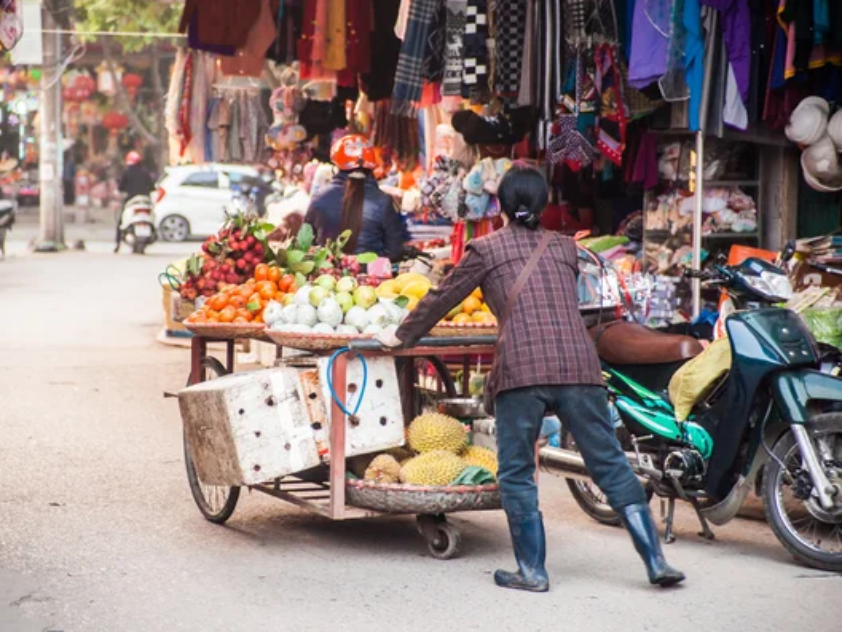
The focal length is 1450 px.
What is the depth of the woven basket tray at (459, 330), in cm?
672.3
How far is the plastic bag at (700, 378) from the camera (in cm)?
674.6
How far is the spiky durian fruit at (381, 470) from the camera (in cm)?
657.0
